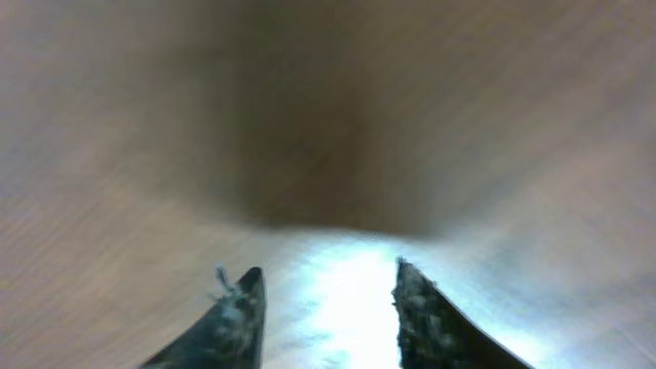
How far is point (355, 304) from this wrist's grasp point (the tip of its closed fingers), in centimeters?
4.5

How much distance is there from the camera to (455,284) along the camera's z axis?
0.425 feet

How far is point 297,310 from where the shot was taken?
0.455 ft

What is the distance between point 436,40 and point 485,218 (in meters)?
0.067

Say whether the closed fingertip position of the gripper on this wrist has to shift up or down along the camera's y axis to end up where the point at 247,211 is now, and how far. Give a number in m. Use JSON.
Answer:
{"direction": "up", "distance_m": 0.023}

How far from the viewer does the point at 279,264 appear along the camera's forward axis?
0.136 metres

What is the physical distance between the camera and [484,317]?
0.130 metres

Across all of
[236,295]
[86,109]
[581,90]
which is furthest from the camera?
[86,109]

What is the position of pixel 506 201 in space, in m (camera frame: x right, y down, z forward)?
(0.067, 0.007, 0.122)

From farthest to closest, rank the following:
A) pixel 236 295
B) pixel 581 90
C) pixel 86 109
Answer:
pixel 86 109 > pixel 581 90 > pixel 236 295

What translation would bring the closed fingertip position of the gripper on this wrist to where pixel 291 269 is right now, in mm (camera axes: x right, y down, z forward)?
(-13, 0, 41)

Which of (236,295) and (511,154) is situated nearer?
(236,295)

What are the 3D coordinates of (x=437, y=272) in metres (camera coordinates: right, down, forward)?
(0.044, 0.035, 0.130)

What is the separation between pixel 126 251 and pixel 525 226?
16.3 cm

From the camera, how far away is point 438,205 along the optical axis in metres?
0.125

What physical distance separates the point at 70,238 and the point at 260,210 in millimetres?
89

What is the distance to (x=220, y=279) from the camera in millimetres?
141

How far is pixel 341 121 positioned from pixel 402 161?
27mm

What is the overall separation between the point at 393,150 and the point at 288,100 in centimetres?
4.3

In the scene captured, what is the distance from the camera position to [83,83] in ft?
0.437

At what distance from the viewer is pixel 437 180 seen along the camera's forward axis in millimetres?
124

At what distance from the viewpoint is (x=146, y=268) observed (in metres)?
0.144

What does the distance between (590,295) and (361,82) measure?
11.8 cm

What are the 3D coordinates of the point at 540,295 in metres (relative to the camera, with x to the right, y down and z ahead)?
(0.083, 0.043, 0.127)

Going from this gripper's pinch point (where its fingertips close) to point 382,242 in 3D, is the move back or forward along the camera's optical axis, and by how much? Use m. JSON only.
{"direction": "forward", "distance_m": 0.035}
